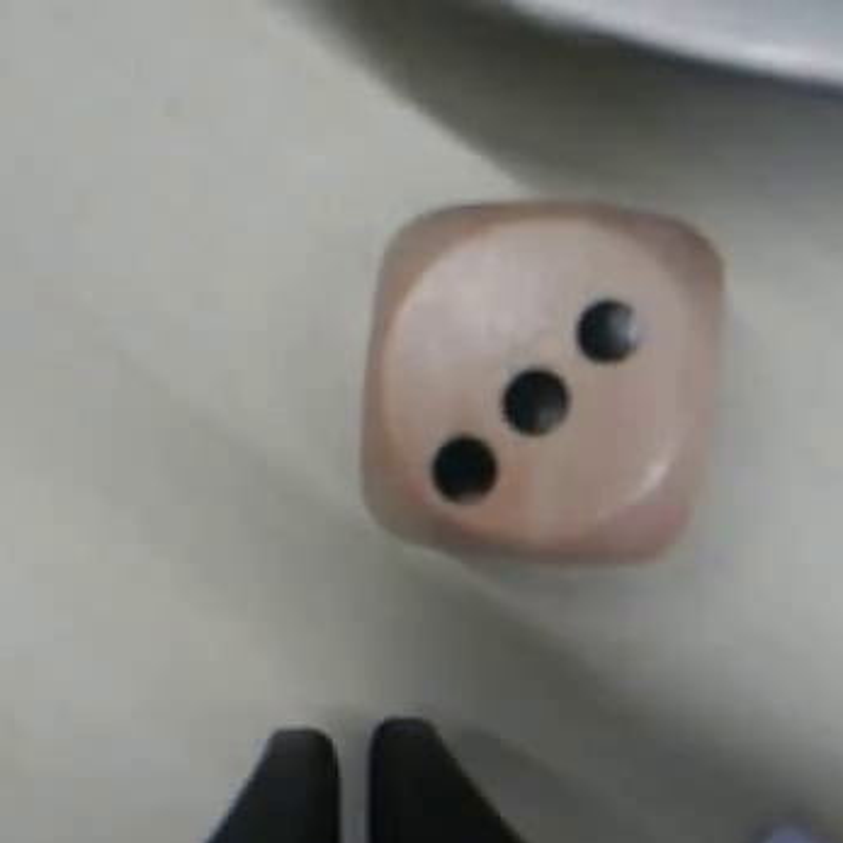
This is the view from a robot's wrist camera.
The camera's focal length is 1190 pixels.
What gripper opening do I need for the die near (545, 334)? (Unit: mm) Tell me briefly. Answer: Measured across, the die near (545, 334) comes to 29 mm.
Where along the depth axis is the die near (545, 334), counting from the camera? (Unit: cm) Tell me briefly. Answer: In camera coordinates, the die near (545, 334) has a depth of 10.2 cm.
